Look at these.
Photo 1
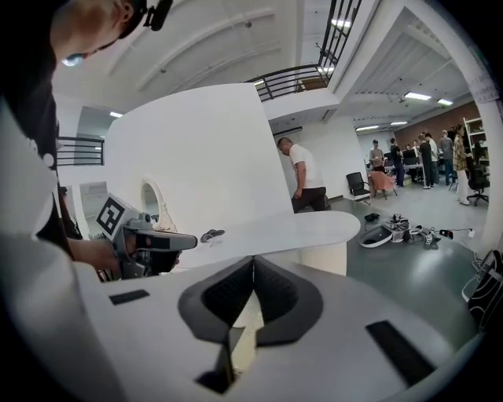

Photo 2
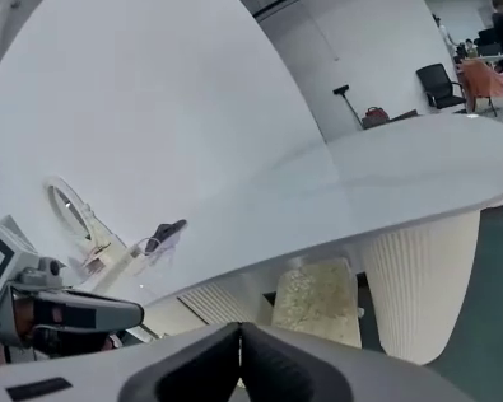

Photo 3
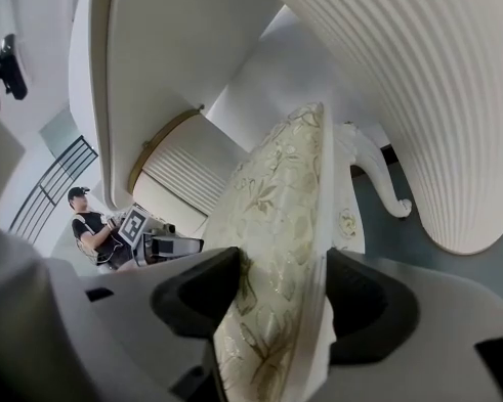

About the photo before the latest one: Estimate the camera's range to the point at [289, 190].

0.44 m

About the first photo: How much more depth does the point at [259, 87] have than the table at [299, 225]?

1.64 m

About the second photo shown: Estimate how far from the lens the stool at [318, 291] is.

0.52 m

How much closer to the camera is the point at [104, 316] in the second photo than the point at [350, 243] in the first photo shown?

1.18 m

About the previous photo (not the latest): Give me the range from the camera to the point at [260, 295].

0.65 m

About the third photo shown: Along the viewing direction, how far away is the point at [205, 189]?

0.42 m

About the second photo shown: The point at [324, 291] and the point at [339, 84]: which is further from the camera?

the point at [339, 84]

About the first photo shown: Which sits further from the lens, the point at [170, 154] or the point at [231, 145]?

the point at [170, 154]

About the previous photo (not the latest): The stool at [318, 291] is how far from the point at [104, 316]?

0.55 m

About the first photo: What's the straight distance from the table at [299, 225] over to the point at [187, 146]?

1.32 m

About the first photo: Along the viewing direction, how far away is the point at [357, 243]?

1.24 m

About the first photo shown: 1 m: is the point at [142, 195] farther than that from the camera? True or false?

true

